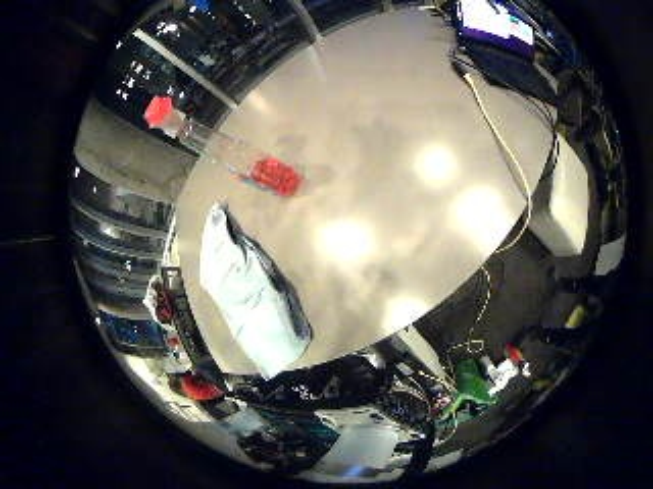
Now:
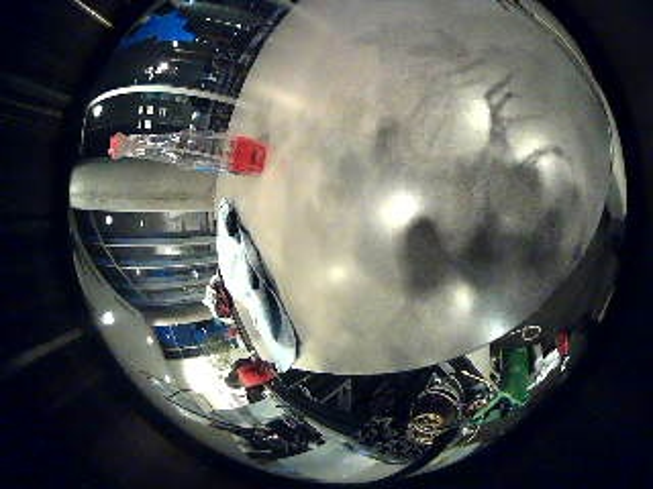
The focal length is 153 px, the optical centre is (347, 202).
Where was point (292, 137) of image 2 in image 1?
[336, 185]
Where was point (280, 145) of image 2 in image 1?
[321, 185]
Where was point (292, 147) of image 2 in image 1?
[336, 192]
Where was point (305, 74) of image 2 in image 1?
[349, 139]
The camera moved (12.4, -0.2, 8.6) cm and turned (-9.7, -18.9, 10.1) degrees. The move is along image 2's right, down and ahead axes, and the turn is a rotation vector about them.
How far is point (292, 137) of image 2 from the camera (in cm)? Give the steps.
In image 1: (336, 185)
Lens distortion: small
With the camera's turn undone = (336, 185) rotated by (9.7, 18.9, -10.1) degrees = (382, 155)
Disparity in x = 382 - 292 = 90 px
Pixels from centre = 382 - 347 = 35 px
Depth = (focal length * move right - pixels from centre * move ahead) / disparity = (153 * 12.4 - 35 * 8.6) / 90 = (1897.2 - 301) / 90 = 1596.2 / 90 = 17.7 cm
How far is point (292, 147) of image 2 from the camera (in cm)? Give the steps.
In image 1: (336, 192)
Lens distortion: small
With the camera's turn undone = (336, 192) rotated by (9.7, 18.9, -10.1) degrees = (384, 162)
Disparity in x = 384 - 292 = 92 px
Pixels from centre = 384 - 347 = 37 px
Depth = (focal length * move right - pixels from centre * move ahead) / disparity = (153 * 12.4 - 37 * 8.6) / 92 = (1897.2 - 318.2) / 92 = 1579 / 92 = 17.2 cm
